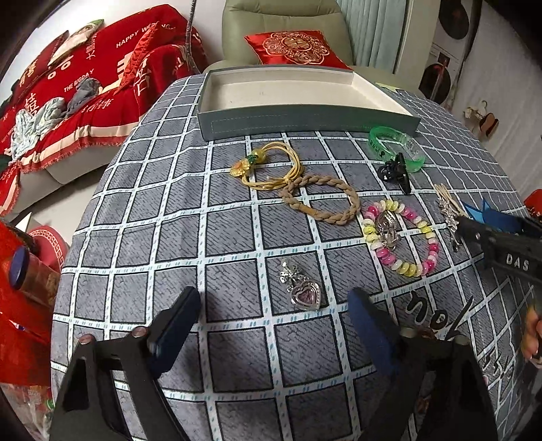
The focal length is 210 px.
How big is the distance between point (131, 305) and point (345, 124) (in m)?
0.270

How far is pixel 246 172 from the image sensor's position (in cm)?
16.9

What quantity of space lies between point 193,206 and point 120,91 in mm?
1024

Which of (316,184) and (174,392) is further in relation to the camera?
(316,184)

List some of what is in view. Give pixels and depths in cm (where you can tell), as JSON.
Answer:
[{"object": "braided brown ring", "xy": [352, 204]}, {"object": "yellow cord bracelet", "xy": [271, 166]}, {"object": "shallow grey tray", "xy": [305, 119], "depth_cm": 19.9}, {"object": "silver heart pendant", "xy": [303, 292], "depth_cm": 11.8}, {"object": "pink-yellow bead bracelet", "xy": [403, 268]}, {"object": "green bangle", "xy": [396, 149]}]

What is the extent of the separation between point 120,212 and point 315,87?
1.165ft

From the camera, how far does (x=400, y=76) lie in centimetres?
84.8

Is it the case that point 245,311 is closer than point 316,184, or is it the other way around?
point 245,311

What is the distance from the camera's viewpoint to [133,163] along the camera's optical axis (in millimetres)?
185

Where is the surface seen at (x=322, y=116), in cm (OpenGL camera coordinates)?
(5.3, 12.6, -19.8)

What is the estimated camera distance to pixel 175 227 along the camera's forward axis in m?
0.144

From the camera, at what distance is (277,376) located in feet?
0.308

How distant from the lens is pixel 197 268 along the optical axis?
0.127 m

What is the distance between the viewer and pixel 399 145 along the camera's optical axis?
218 millimetres

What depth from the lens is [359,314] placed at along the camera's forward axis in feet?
0.304

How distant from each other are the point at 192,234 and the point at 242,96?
244 mm

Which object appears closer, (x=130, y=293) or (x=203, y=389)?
(x=203, y=389)

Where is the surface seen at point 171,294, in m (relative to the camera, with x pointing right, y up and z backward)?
(-0.064, -0.040, -0.117)
